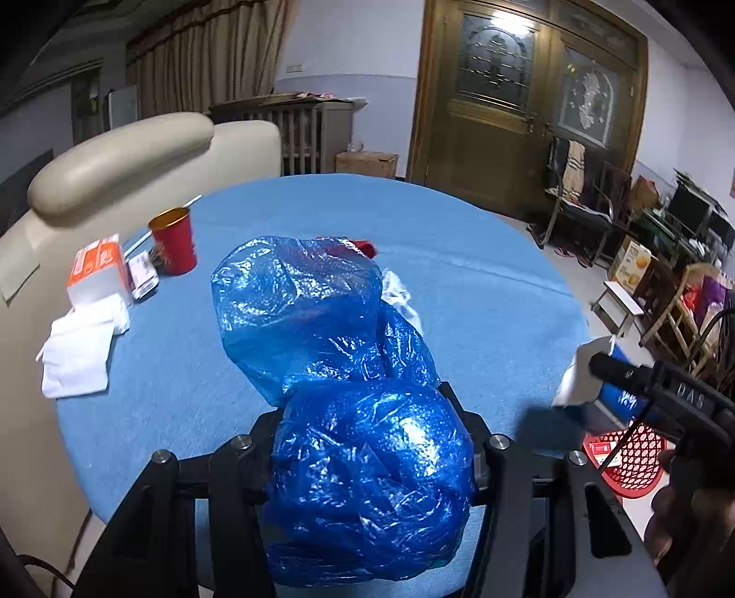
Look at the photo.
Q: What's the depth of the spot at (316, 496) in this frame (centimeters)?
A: I'd estimate 6.0 centimeters.
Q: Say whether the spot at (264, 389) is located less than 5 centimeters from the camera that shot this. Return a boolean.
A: false
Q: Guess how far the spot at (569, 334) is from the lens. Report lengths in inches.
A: Estimated at 11.9 inches.
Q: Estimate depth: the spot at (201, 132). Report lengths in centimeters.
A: Somewhere near 51.9 centimeters.
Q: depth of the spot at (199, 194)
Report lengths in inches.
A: It's roughly 24.0 inches from the lens.
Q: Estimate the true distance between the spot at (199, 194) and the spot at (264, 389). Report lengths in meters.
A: Best guess: 0.739 meters.
